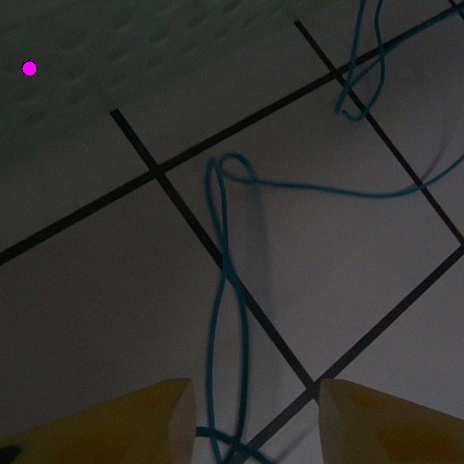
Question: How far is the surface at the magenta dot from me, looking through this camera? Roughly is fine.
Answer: 11 cm

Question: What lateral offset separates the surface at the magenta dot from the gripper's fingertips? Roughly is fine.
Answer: left 6 cm

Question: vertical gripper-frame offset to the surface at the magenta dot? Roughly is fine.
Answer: up 6 cm

